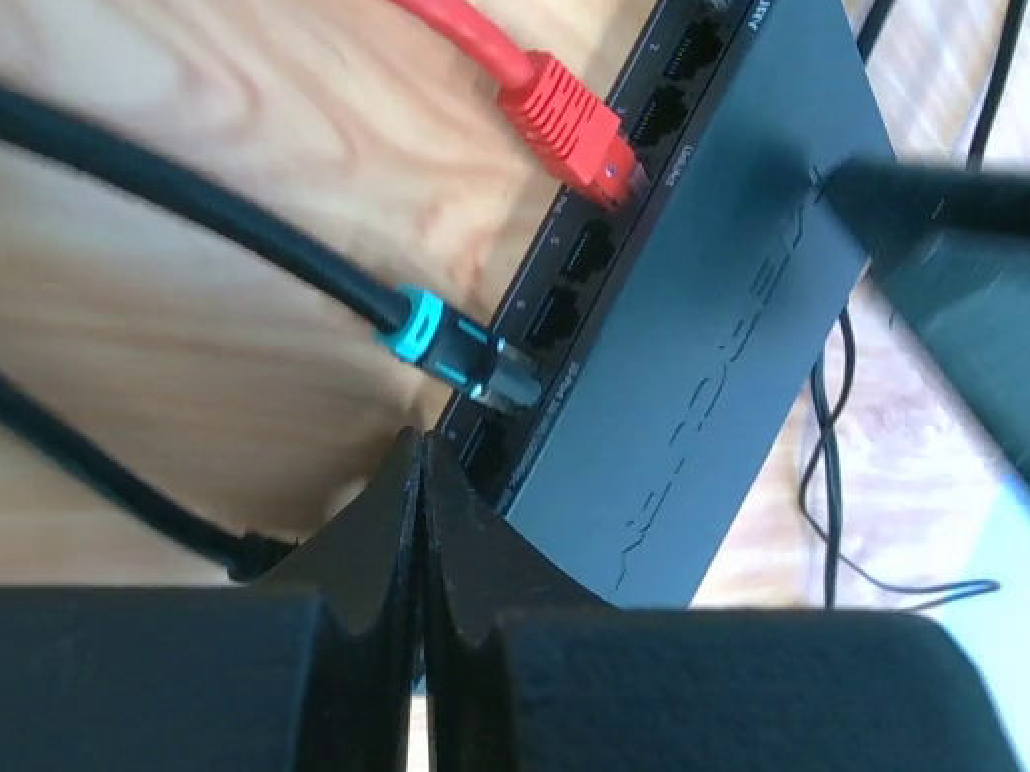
Q: Determine the physical width of the red plug @ (x=567, y=126). I need it in m.
A: 0.013 m
Q: depth of the teal-booted plug @ (x=440, y=341)
a: 0.124 m b: 0.228 m c: 0.770 m d: 0.419 m
A: a: 0.124 m
Q: So how far away from us is the red plug @ (x=567, y=126) in this picture?
a: 0.322 m b: 0.203 m c: 0.128 m
A: c: 0.128 m
